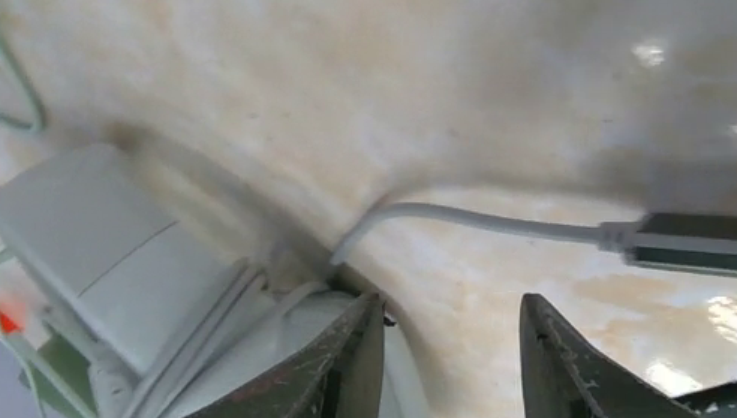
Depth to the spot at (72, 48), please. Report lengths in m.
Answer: 0.238
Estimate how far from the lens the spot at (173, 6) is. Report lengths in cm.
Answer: 19.0
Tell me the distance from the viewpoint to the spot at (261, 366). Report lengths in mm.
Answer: 213
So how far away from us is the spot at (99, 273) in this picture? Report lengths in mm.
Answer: 215
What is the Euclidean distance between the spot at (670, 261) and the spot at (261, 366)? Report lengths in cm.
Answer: 13.3
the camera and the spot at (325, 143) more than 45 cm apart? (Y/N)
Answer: N
